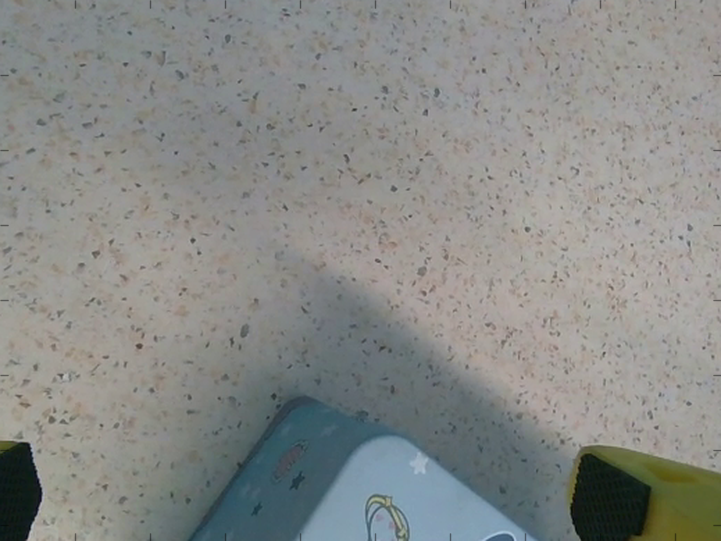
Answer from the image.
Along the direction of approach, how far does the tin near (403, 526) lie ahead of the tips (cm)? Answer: 3.7 cm
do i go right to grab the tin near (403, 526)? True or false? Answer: True
